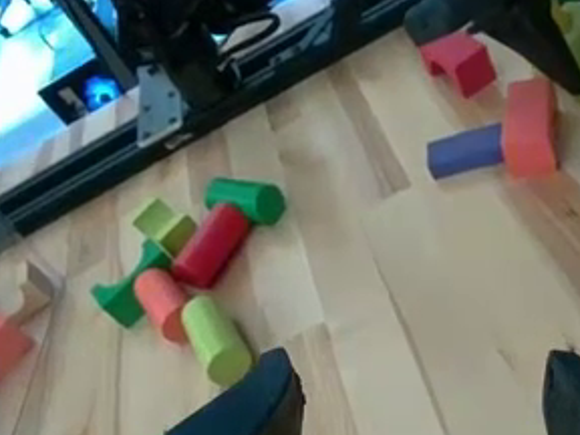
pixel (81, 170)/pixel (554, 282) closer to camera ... pixel (554, 282)
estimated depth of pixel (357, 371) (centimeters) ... 36.9
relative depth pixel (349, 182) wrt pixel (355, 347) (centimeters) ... 11.1
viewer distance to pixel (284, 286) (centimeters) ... 44.9
